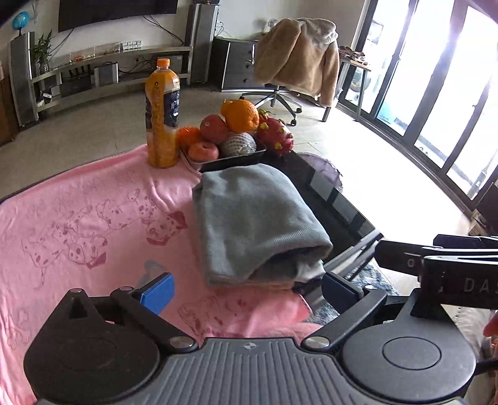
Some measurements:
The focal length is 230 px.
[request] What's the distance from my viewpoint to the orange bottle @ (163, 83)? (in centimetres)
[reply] The orange bottle @ (163, 83) sits about 42.6cm away.
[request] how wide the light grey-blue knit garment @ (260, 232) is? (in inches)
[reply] I'd put it at 8.2in.
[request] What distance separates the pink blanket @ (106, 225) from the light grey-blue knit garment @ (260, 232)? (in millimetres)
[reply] It comes to 331mm.
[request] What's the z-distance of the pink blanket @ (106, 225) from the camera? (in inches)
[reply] Depth: 16.9in.
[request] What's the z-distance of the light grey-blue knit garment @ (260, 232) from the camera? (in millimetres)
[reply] 379mm from the camera.
